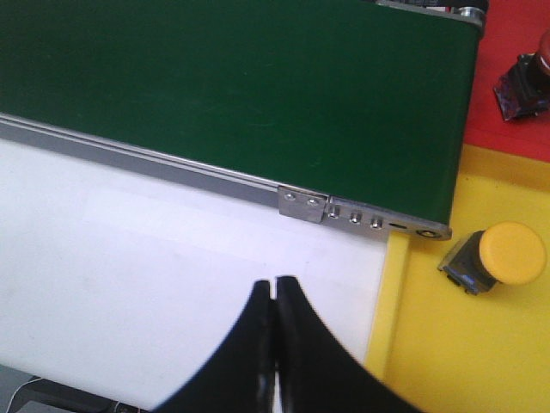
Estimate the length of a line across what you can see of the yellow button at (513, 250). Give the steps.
Real span ≈ 3.7 cm
Endpoints: (513, 222), (513, 284)
Span in pixels = 284 − 222 = 62 px
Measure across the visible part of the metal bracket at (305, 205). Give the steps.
Real span ≈ 3.2 cm
Endpoints: (278, 198), (323, 210)
Span in pixels = √((323 − 278)² + (210 − 198)²) = 47 px
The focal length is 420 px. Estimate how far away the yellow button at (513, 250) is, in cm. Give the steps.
Distance = focal length × real span / span in pixels = 420 × 3.7 / 62 = 25.1 cm
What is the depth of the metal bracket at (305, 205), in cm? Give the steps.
Distance = focal length × real span / span in pixels = 420 × 3.2 / 47 = 28.6 cm
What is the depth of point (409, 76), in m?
0.297
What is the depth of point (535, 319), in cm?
31.1
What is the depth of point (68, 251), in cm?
33.7
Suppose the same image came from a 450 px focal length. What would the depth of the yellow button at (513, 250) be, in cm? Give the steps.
Distance = focal length × real span / span in pixels = 450 × 3.7 / 62 = 26.9 cm
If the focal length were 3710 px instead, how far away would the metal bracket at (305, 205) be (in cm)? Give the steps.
Distance = focal length × real span / span in pixels = 3710 × 3.2 / 47 = 252.6 cm
